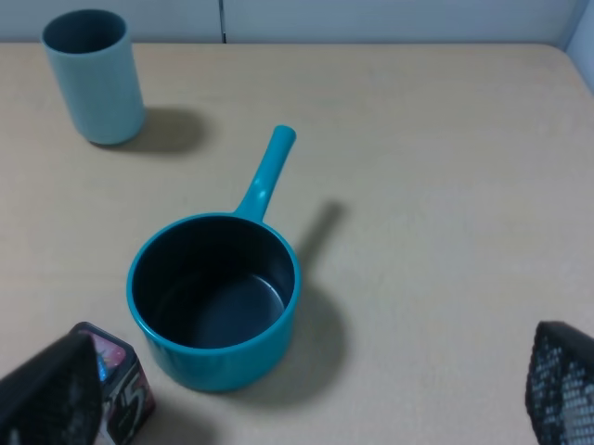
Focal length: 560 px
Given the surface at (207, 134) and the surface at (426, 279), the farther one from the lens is the surface at (207, 134).
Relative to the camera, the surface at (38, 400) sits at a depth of 3.3 inches.
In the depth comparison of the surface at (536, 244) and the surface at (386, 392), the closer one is the surface at (386, 392).
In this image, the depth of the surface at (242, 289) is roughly 17.4 inches.
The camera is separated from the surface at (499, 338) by 16.7 inches.
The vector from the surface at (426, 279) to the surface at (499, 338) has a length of 2.8 inches.
